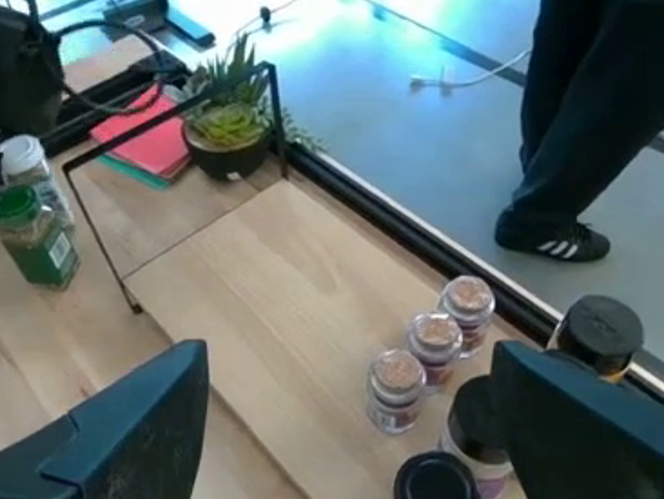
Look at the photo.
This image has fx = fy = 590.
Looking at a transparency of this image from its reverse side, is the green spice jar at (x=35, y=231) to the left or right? Right.
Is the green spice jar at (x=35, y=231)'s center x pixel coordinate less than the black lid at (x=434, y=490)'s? Yes.
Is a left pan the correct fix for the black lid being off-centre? No.
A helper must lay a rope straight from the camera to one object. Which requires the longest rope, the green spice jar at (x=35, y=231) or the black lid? The green spice jar.
